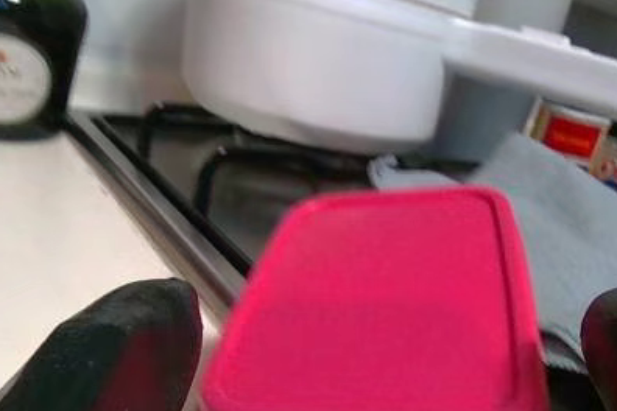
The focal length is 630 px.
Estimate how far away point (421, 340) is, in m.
0.123
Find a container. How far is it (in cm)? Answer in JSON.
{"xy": [379, 389], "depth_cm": 11.2}
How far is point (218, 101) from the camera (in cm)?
39.0
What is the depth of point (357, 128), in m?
0.382
